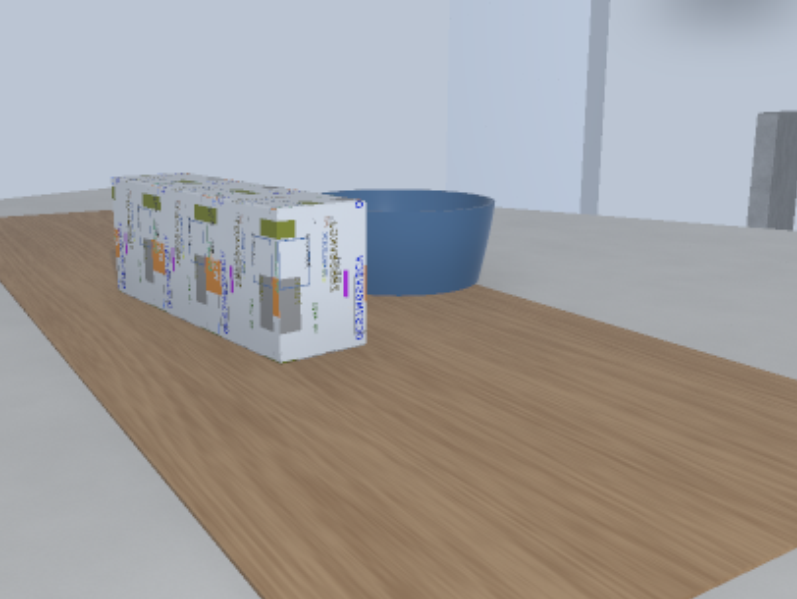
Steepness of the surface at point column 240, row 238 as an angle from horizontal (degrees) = 90
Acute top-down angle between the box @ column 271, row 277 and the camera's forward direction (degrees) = 40
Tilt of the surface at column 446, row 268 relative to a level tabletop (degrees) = 78
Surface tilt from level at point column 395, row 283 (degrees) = 78
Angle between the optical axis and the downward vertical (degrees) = 76
